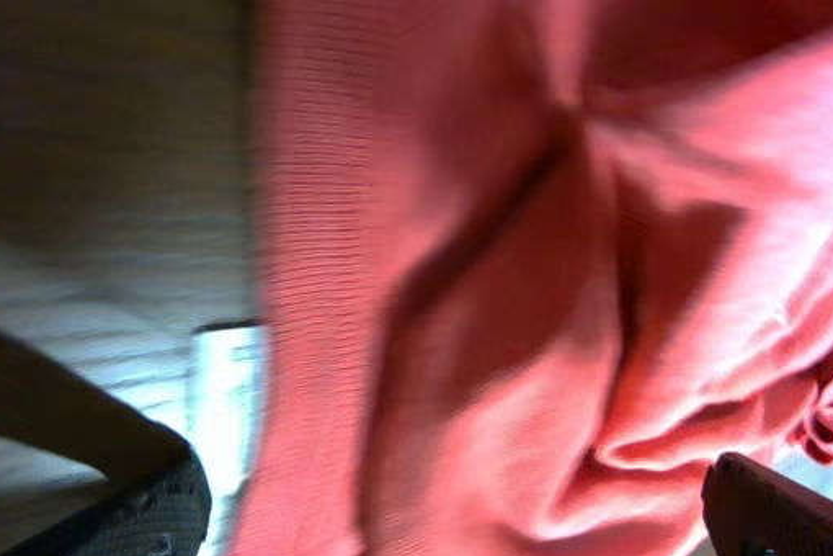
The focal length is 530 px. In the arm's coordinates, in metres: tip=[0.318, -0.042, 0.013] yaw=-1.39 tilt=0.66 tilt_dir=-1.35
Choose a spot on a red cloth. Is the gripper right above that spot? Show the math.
Red cloth: at (598, 293)
Spot straight below the gripper: (415, 449)
Offset right in the picture ≈ 0.037 m
Offset up in the picture ≈ 0.028 m
Picture right, in the arm's axes = (cos(yaw), sin(yaw)) = (cos(-1.39), sin(-1.39)) = (0.180, -0.984)
Picture up, in the arm's axes = (-sin(yaw), cos(yaw)) = (0.984, 0.180)
Move = offset right · picture right + offset up · picture up = 0.037 · (0.180, -0.984) + 0.028 · (0.984, 0.180) = (0.034, -0.031) m
New position = tip + move = (0.318, -0.042) + (0.034, -0.031) = (0.352, -0.073) m
Distance to move = √(0.034² + (-0.031)²) = 0.046 m
Lined up (within 0.02 m)? 0.046 ≥ 0.02, so no
